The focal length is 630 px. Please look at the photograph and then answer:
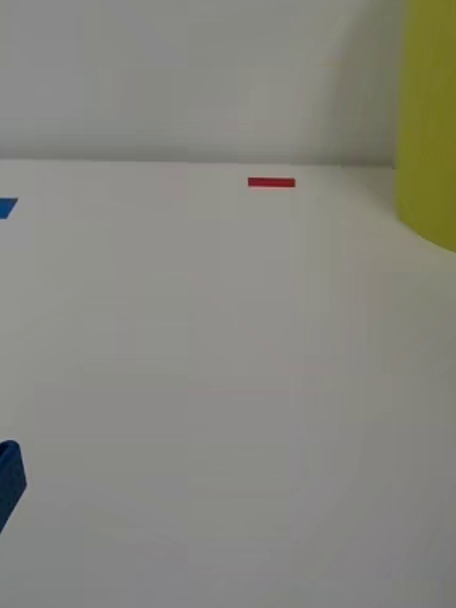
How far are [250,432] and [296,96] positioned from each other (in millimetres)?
380

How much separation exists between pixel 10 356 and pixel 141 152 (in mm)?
313

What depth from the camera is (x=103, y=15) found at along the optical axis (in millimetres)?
566

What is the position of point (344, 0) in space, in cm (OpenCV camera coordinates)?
(10.5, -27.4, 54.9)

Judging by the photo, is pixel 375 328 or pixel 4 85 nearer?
pixel 375 328

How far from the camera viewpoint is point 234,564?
0.288 metres

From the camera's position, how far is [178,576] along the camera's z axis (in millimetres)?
284

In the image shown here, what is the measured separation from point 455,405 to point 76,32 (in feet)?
1.524

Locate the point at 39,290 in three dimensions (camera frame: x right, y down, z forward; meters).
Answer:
(-0.135, -0.010, 0.458)

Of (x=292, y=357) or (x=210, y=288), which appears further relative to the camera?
(x=210, y=288)

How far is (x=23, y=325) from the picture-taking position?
1.396 ft

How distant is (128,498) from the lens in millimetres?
317

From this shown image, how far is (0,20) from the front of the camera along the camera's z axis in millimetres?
573

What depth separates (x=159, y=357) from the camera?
40.0 cm

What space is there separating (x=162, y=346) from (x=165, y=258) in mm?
107

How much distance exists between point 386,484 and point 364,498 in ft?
0.052

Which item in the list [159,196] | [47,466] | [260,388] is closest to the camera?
[47,466]

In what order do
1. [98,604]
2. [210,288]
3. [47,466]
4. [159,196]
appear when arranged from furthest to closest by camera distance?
[159,196]
[210,288]
[47,466]
[98,604]

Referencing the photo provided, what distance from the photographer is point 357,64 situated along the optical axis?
58.6cm

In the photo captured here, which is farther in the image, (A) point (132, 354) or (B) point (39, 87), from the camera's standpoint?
(B) point (39, 87)

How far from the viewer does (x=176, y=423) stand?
0.356m

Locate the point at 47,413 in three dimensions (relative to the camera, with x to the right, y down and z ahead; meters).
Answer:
(-0.101, 0.061, 0.362)

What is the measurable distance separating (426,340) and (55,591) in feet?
0.867
